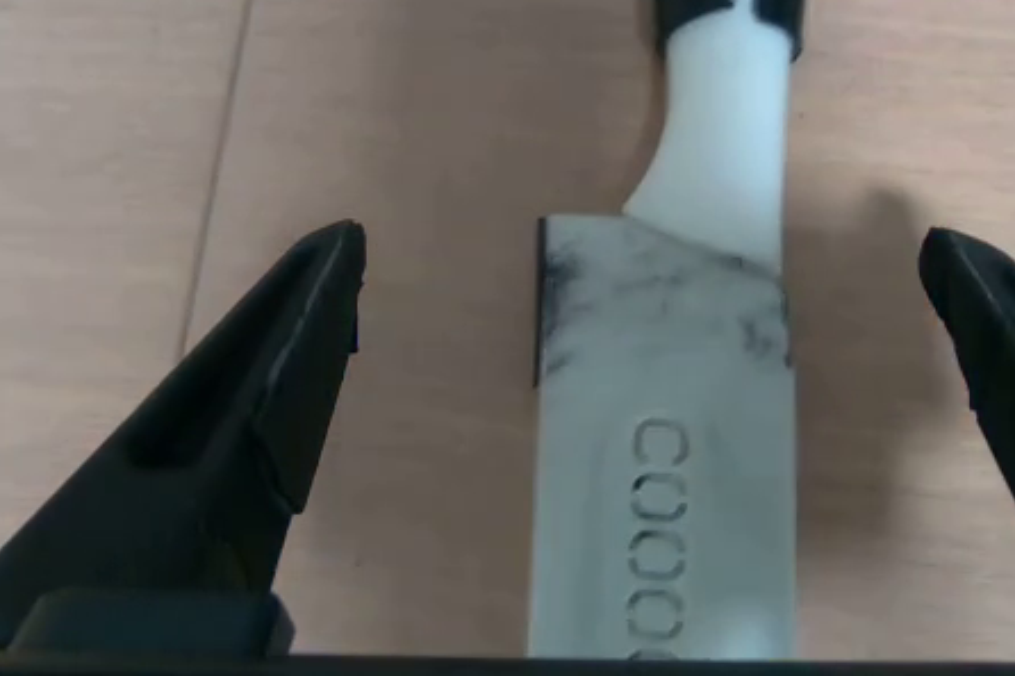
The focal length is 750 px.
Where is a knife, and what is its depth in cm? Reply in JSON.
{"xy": [665, 367], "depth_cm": 13.1}
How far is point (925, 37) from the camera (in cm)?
17.8
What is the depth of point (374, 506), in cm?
14.2
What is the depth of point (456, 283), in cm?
15.6
